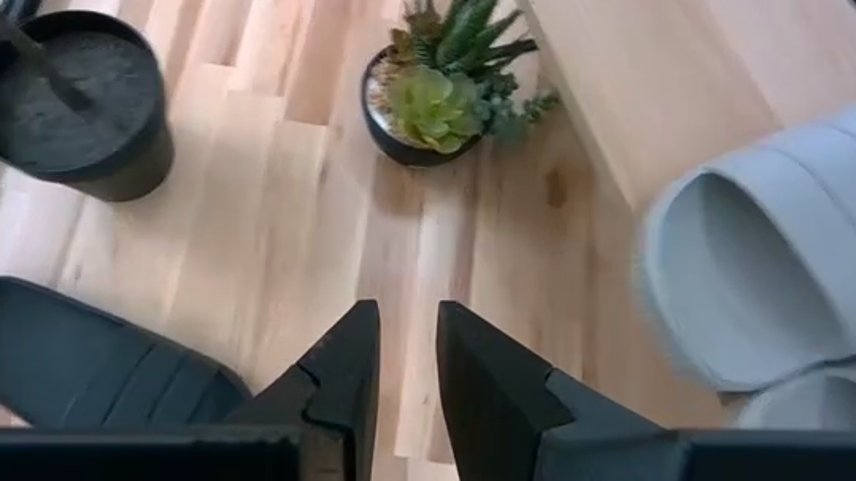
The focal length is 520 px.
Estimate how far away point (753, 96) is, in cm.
29.4
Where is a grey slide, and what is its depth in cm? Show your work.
Position in the image: (756, 251)
Opposite edges: (740, 151), (814, 363)
Span in pixels = √((814 − 740)² + (363 − 151)²) = 225 px
True span ≈ 9.6 cm
Depth = focal length × true span ÷ span in pixels = 520 × 9.6 ÷ 225 = 22.2 cm
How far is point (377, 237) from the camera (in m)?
0.407
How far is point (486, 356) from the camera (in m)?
0.078
